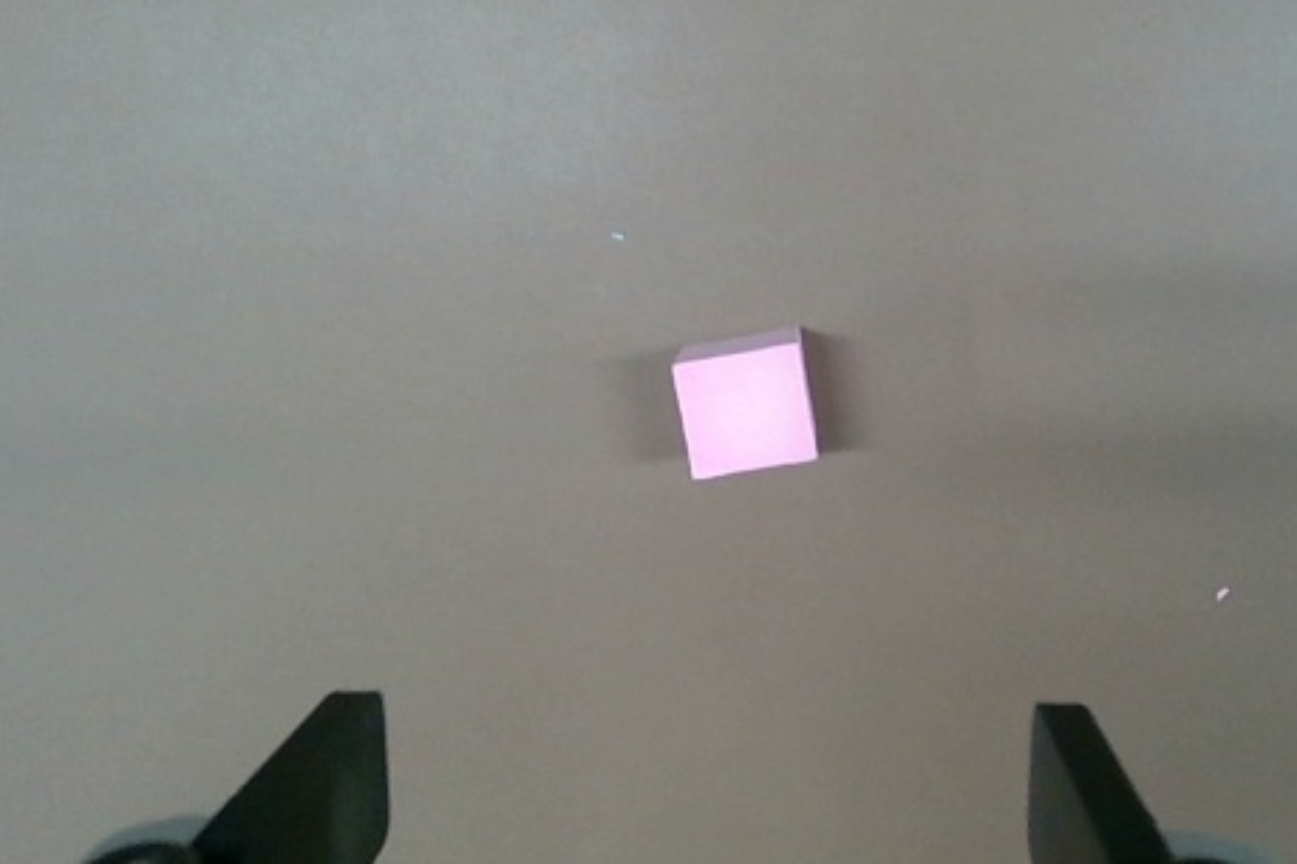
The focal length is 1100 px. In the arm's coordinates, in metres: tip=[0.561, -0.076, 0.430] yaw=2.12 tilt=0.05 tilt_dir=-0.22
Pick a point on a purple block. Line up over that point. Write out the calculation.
Purple block: at (743, 389)
Where the gripper would land: (786, 373)
Offset right in the picture ≈ -0.022 m
Offset up in the picture ≈ -0.007 m
Picture right, in the arm's axes = (cos(yaw), sin(yaw)) = (cos(2.12), sin(2.12)) = (-0.522, 0.853)
Picture up, in the arm's axes = (-sin(yaw), cos(yaw)) = (-0.853, -0.522)
Move = offset right × picture right + offset up × picture up = -0.022 × (-0.522, 0.853) + (-0.007) × (-0.853, -0.522) = (0.017, -0.015) m
Goal = tip + move = (0.561, -0.076) + (0.017, -0.015) = (0.578, -0.091) m
Distance to move = √(0.017² + (-0.015)²) = 0.023 m
Already lined up (within 0.02 m)? 0.023 ≥ 0.02, so no
